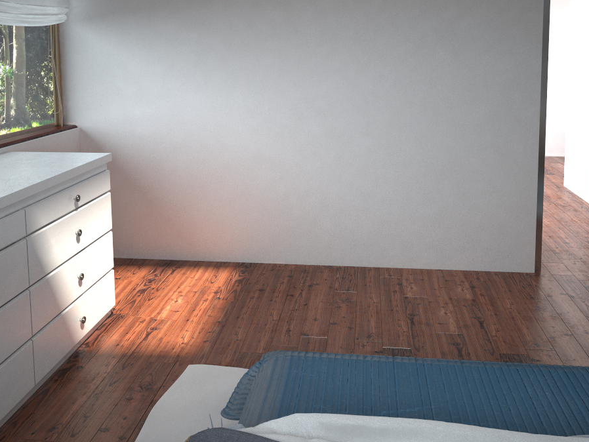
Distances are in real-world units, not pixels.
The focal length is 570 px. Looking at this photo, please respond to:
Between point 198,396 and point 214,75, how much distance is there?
1978mm

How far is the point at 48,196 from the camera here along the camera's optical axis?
2504mm

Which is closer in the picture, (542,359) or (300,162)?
(542,359)

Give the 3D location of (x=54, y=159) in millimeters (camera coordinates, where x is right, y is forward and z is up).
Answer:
(-1197, 2860, 304)

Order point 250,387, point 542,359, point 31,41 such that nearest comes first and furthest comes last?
point 250,387 → point 542,359 → point 31,41

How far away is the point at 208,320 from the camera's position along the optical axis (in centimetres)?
318

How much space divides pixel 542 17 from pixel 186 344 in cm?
272

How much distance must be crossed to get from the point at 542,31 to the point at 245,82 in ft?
6.15

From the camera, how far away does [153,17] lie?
140 inches

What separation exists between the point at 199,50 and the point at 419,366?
2.39 m

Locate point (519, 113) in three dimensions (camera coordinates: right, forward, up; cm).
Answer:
(139, 345, 65)

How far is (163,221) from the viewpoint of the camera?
3.96 m

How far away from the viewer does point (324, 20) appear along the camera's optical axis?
343cm

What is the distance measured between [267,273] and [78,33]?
2.01 m

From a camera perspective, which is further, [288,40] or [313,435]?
[288,40]

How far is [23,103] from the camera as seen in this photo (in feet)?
11.1

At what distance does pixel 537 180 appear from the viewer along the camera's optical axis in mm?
3560

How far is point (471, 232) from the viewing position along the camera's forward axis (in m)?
3.71

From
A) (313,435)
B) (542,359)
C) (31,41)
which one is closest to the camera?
(313,435)

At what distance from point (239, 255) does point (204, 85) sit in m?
1.16

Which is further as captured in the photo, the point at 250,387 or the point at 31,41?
the point at 31,41

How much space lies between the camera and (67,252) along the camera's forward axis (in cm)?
267

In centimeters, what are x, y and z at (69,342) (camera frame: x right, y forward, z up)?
(-102, 278, -54)
